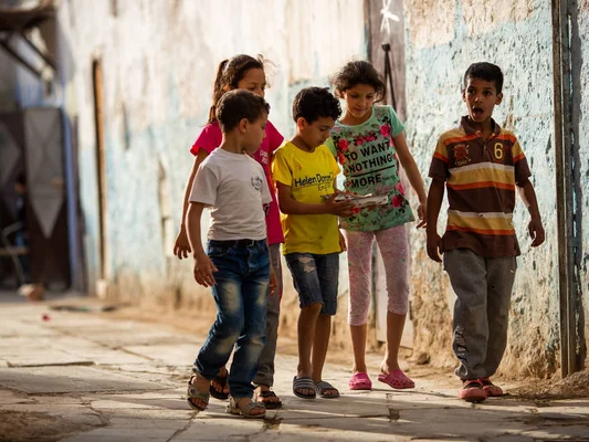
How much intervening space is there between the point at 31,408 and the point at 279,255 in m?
1.29

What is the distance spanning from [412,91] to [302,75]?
2.83 meters

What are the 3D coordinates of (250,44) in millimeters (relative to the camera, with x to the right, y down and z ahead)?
(-347, -1382, 17276)

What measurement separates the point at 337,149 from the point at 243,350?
1.79 metres

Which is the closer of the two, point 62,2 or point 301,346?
point 301,346

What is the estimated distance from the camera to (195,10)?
19.9 m

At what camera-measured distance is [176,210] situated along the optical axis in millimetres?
20820

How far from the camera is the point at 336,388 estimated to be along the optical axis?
10505 mm

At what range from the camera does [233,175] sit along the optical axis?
8.81 m

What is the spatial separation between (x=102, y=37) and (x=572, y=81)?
16716 mm

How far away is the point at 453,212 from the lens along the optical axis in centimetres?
965

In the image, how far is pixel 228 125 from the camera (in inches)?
349

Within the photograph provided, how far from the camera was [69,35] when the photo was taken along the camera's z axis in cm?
2936

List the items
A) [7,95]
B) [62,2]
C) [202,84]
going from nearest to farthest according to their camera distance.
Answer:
[202,84] → [62,2] → [7,95]

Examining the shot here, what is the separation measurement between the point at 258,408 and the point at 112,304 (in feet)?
52.3

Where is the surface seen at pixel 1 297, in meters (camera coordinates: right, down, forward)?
(-3.88, 1.02, 29.21)

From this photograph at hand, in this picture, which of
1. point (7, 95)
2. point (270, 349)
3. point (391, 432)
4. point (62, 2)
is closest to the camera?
point (391, 432)

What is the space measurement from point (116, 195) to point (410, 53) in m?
13.3

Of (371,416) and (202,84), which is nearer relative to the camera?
(371,416)

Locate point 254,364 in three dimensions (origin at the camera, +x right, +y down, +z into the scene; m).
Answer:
(-0.16, 0.58, 8.91)

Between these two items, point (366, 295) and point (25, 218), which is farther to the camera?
point (25, 218)

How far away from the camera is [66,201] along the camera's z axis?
30.3m

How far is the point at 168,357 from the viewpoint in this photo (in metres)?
14.0
